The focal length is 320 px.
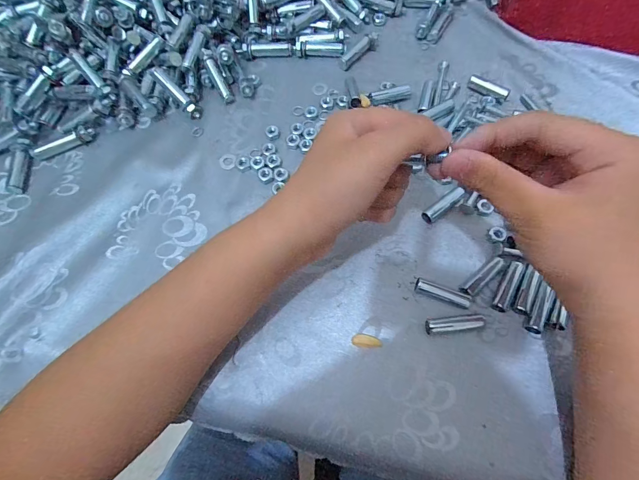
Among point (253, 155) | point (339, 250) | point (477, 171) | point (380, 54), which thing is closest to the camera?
point (477, 171)

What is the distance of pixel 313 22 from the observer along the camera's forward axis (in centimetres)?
34.9

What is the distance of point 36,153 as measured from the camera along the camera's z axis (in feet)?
0.961

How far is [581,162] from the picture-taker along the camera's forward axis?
0.153m

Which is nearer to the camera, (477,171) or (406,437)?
(477,171)

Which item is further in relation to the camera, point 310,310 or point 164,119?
point 164,119

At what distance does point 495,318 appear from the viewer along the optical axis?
0.783 feet

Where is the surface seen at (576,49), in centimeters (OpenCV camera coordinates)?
(26.6, -19.7, 33.4)

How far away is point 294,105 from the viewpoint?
1.041 ft

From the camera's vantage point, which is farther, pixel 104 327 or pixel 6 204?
pixel 6 204

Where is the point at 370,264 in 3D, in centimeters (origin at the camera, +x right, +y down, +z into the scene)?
(4.1, 2.0, 25.7)

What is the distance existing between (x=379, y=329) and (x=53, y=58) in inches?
15.11

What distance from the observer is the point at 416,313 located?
0.240m

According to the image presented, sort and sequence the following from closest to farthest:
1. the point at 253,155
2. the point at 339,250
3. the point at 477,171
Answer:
the point at 477,171
the point at 339,250
the point at 253,155

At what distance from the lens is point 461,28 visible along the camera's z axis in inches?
13.67

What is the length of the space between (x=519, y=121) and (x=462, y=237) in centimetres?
11.7

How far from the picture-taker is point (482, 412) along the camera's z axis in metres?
0.216

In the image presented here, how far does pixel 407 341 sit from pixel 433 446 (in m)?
0.066

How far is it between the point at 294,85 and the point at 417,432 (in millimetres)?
319

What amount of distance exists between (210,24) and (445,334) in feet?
1.177

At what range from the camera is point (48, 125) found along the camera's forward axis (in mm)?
306

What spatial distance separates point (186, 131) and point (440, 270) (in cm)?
25.8

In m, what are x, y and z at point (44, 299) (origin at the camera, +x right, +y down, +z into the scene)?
(-0.210, 0.045, 0.247)
